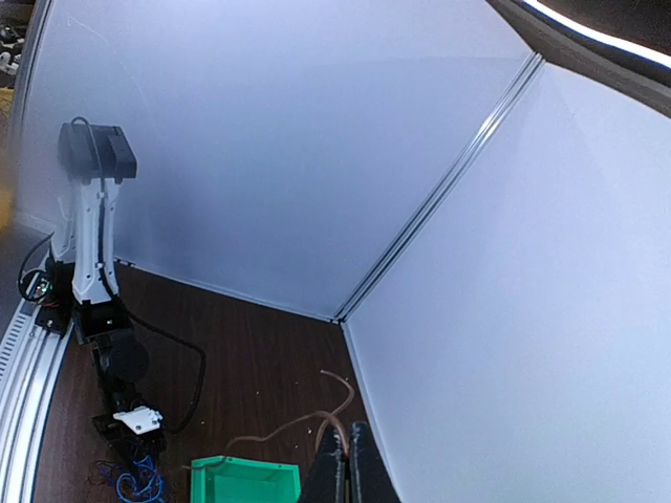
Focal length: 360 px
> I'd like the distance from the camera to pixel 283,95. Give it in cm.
approximately 67.0 centimeters
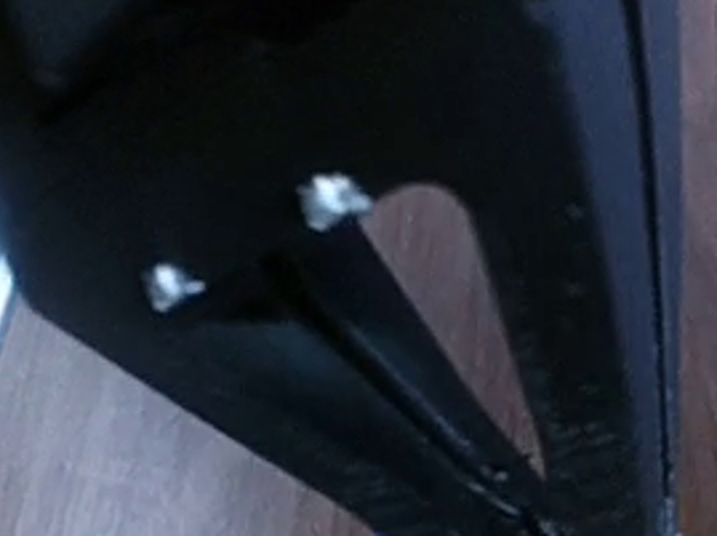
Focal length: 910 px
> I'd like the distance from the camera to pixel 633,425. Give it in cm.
approximately 7.3 centimeters
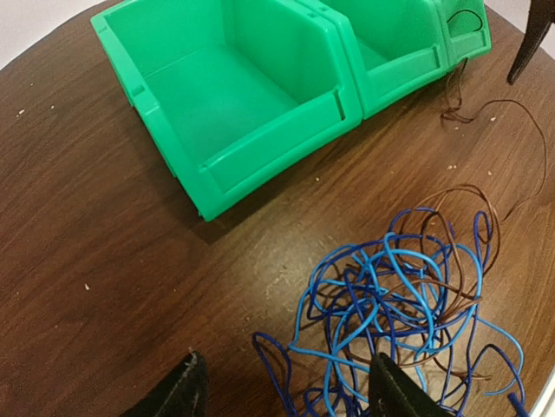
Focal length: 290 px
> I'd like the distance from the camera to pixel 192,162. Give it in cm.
approximately 13.6 centimeters
